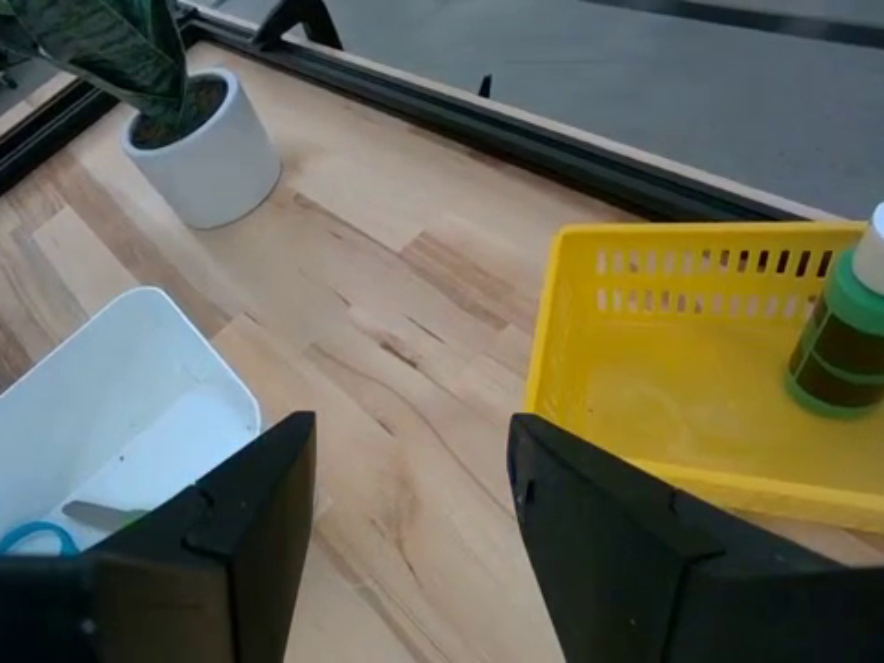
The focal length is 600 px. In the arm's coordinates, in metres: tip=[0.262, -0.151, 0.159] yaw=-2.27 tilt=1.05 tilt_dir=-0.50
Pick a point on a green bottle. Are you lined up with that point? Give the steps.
Green bottle: at (873, 302)
Where the gripper would land if lowered vertically: (526, 633)
Error right in the picture ≈ 0.132 m
Error up in the picture ≈ 0.074 m
Picture right, in the arm's axes = (cos(yaw), sin(yaw)) = (cos(-2.27), sin(-2.27)) = (-0.644, -0.765)
Picture up, in the arm's axes = (-sin(yaw), cos(yaw)) = (0.765, -0.644)
Move = error right × picture right + error up × picture up = 0.132 × (-0.644, -0.765) + 0.074 × (0.765, -0.644) = (-0.028, -0.149) m
Target = tip + move = (0.262, -0.151) + (-0.028, -0.149) = (0.234, -0.300) m
Distance to move = √((-0.028)² + (-0.149)²) = 0.152 m
Lined up (within 0.02 m)? 0.152 ≥ 0.02, so no
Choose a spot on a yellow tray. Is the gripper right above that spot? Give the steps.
Yellow tray: at (691, 277)
Where the gripper would land if lowered vertically: (526, 633)
Error right in the picture ≈ 0.100 m
Error up in the picture ≈ 0.133 m
Picture right, in the arm's axes = (cos(yaw), sin(yaw)) = (cos(-2.27), sin(-2.27)) = (-0.644, -0.765)
Picture up, in the arm's axes = (-sin(yaw), cos(yaw)) = (0.765, -0.644)
Move = error right × picture right + error up × picture up = 0.100 × (-0.644, -0.765) + 0.133 × (0.765, -0.644) = (0.037, -0.162) m
Target = tip + move = (0.262, -0.151) + (0.037, -0.162) = (0.299, -0.313) m
Distance to move = √(0.037² + (-0.162)²) = 0.166 m
Lined up (within 0.02 m)? 0.166 ≥ 0.02, so no
